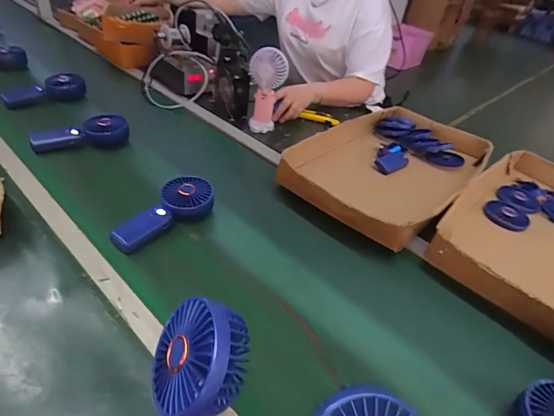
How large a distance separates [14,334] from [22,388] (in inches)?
2.53

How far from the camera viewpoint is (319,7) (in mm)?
1138

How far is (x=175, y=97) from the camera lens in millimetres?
968

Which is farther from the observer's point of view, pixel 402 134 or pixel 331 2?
pixel 331 2

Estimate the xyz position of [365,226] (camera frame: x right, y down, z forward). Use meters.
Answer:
(0.148, 0.030, 0.612)

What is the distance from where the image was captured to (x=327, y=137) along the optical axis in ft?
2.880

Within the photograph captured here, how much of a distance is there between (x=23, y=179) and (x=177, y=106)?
0.421m

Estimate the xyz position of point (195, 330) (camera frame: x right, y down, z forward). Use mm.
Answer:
(-64, 96, 285)

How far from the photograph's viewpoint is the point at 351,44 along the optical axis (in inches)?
42.61

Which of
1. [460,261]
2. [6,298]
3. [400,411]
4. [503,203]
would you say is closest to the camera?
[400,411]

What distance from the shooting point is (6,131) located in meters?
0.702

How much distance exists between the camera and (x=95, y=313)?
0.442 meters

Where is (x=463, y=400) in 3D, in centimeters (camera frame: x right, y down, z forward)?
(22.1, 22.7, 43.4)

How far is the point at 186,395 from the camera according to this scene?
0.257m

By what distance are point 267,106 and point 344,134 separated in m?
0.206

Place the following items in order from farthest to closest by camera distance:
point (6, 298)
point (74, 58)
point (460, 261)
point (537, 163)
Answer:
1. point (74, 58)
2. point (537, 163)
3. point (460, 261)
4. point (6, 298)

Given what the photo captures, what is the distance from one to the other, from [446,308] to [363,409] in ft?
1.418

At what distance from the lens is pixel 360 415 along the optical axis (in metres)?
0.253

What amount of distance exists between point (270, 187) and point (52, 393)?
533 mm

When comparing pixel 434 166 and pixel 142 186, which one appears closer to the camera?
pixel 142 186

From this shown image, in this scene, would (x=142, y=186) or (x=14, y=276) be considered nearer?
(x=14, y=276)

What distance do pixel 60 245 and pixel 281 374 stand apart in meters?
0.357

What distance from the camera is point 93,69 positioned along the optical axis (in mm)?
1043
